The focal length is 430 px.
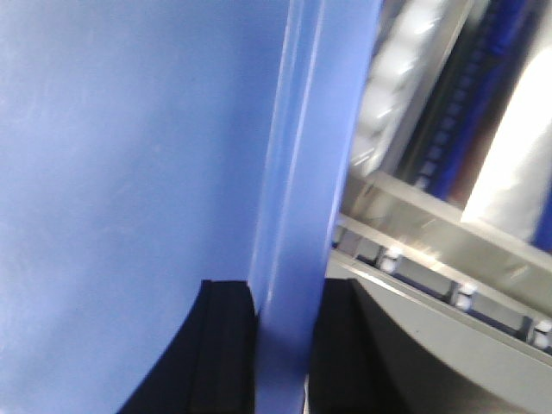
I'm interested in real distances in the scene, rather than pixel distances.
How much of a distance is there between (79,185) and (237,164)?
0.064 metres

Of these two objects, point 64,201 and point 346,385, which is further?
point 64,201

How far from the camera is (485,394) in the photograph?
62 mm

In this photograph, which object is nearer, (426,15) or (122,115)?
(122,115)

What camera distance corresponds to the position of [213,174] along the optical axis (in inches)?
7.03

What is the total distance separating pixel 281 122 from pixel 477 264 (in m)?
0.167

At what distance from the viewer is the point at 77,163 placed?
17.5cm

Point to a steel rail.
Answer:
(431, 260)

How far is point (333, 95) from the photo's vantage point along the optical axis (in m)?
0.111

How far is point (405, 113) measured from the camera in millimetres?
286

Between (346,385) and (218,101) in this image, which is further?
(218,101)

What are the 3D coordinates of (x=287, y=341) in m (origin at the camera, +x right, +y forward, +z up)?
(0.003, 0.098, -0.034)

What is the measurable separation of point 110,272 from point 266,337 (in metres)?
0.102

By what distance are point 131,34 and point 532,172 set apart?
0.780 feet

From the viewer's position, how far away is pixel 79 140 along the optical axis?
17.4 centimetres

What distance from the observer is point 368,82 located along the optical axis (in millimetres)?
293

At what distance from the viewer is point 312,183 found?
109 millimetres

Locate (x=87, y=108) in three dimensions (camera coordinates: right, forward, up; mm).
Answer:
(-76, 174, 34)
